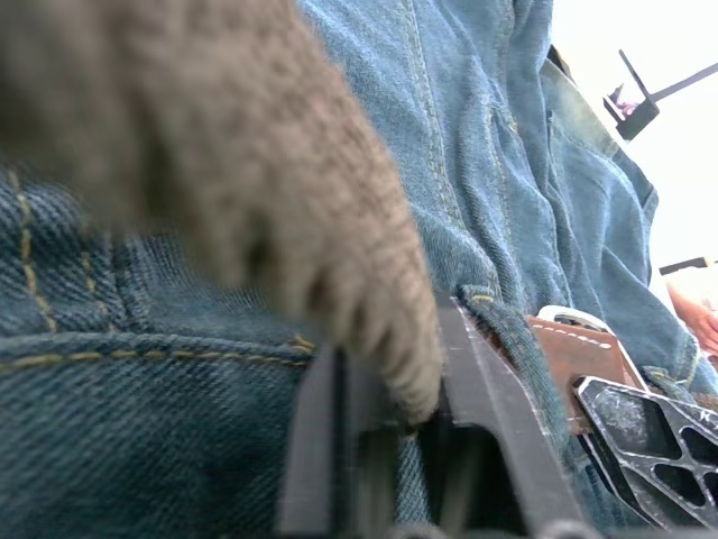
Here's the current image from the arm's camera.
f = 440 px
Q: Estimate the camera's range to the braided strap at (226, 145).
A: ~4.7 cm
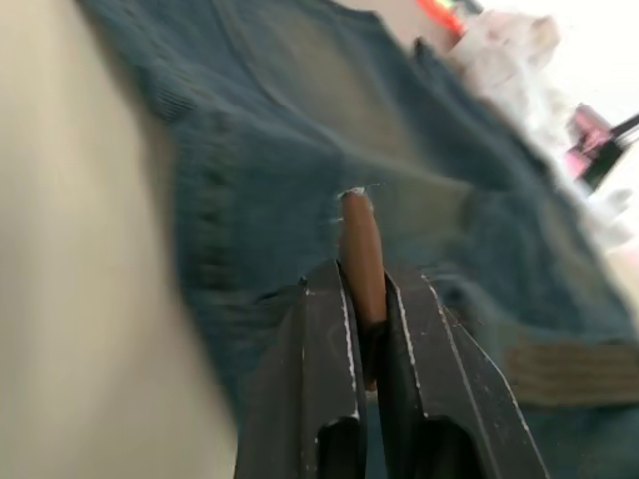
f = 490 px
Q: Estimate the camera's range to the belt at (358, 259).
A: ~8.1 cm
